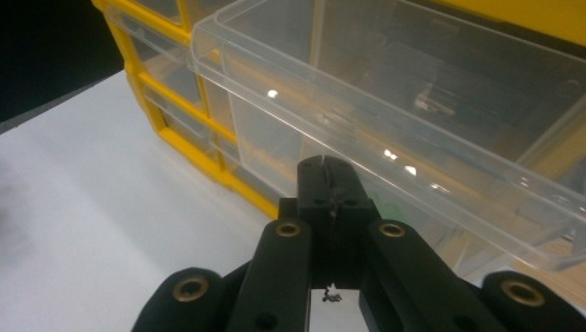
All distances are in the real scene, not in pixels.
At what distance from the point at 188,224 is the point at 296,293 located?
34.9 centimetres

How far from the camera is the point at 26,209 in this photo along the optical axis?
0.38m

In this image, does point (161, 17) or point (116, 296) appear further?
point (116, 296)

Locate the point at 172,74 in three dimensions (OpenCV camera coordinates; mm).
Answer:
(-125, -95, 311)

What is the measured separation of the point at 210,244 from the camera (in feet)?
1.18

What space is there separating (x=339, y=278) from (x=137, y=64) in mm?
362

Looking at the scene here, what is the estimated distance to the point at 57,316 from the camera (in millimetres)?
307

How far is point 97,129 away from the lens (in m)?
0.47

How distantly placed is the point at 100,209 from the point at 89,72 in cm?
121.5

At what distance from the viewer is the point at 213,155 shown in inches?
15.16

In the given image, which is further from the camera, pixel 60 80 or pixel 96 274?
pixel 60 80

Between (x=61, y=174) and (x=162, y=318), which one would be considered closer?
(x=162, y=318)

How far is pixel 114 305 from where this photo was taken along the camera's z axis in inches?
12.42

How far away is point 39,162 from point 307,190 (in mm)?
494

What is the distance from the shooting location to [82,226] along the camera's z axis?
36.7 centimetres

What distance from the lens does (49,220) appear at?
371mm

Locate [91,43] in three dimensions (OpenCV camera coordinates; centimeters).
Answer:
(-83.3, -50.6, 123.8)

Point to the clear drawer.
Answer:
[415,118]
